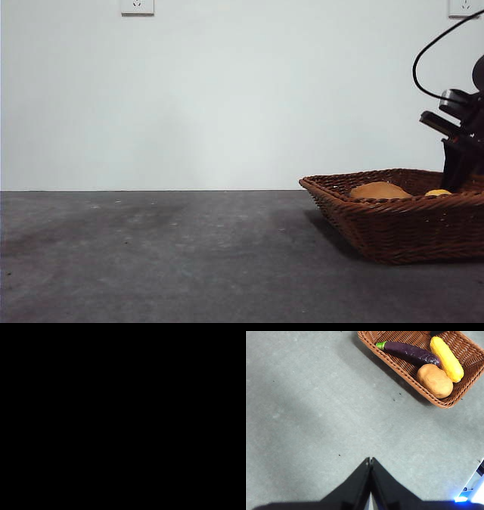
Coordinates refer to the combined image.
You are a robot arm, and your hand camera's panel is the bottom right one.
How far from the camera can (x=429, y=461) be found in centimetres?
44.3

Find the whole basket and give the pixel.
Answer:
(469,378)

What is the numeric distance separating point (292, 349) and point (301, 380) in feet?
0.316

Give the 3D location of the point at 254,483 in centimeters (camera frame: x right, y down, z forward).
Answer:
(-22.5, 12.7, 40.0)

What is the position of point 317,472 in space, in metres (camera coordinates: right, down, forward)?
(-0.102, 0.112, 0.416)

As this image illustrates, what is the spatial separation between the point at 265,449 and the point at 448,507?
443 millimetres

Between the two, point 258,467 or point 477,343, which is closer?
point 258,467

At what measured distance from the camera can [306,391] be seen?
47.8 centimetres

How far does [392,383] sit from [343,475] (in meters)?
0.259

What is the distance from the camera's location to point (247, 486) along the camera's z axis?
397 millimetres

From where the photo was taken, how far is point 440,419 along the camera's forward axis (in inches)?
18.93

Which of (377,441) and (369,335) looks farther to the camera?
(369,335)

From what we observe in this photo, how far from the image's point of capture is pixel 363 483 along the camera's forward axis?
0.311ft

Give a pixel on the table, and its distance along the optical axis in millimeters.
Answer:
(295, 407), 462 millimeters

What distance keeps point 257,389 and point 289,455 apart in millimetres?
183

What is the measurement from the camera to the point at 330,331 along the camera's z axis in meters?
0.543

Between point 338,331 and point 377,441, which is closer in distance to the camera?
point 377,441

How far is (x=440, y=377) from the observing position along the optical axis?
1.440ft

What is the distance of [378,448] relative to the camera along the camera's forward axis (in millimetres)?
443
